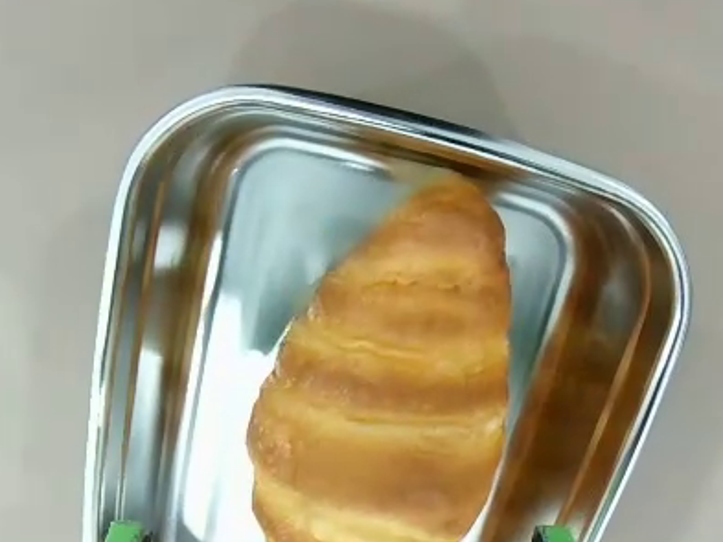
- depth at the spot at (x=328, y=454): 15.6 centimetres.
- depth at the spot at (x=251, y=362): 19.7 centimetres.
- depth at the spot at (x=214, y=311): 19.3 centimetres.
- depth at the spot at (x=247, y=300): 19.2 centimetres.
